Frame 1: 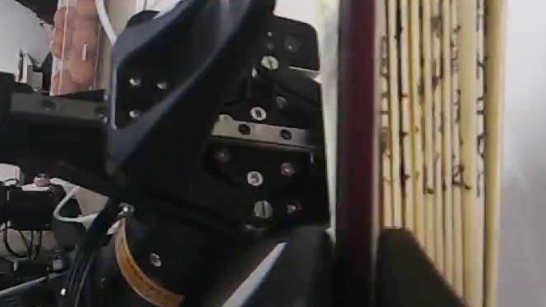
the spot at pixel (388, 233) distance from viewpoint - 0.112 m
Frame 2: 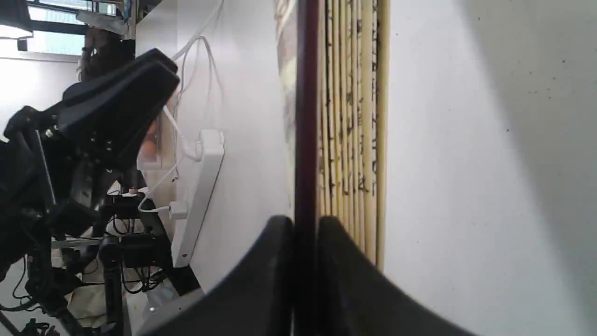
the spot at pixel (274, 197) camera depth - 0.488 m
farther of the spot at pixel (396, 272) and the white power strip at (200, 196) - the white power strip at (200, 196)
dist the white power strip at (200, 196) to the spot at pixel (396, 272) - 0.515 m
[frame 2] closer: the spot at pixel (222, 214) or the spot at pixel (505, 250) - the spot at pixel (505, 250)
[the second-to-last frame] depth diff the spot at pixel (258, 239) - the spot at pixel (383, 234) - 0.151 m
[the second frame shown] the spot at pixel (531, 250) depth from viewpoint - 0.199 m
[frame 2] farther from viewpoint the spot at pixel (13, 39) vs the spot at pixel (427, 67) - the spot at pixel (13, 39)
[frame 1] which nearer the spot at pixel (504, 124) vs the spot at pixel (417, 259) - the spot at pixel (417, 259)
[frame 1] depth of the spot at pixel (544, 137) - 0.269 m
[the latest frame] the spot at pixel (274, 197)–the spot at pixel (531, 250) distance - 0.322 m
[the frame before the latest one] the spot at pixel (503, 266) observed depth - 0.291 m
